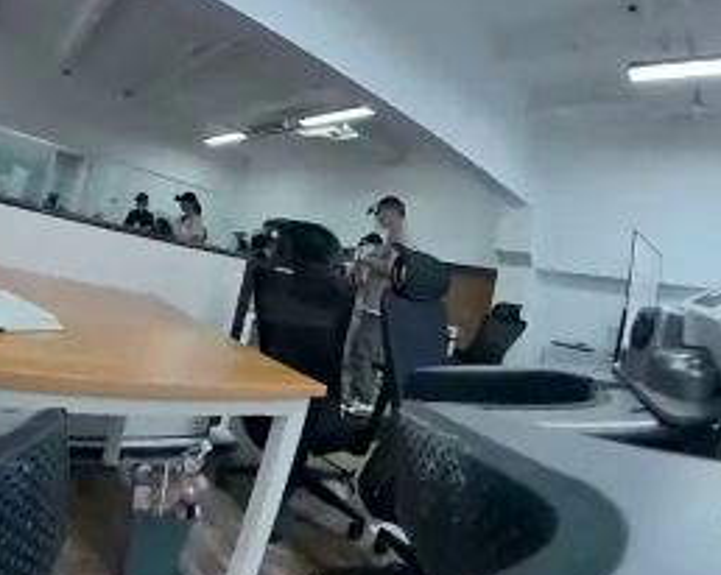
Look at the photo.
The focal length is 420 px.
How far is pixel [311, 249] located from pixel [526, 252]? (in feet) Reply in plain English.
I get 12.6 feet.
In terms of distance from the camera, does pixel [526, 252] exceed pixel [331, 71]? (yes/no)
Yes.
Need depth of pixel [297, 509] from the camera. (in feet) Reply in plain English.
Roughly 5.8 feet from the viewpoint.
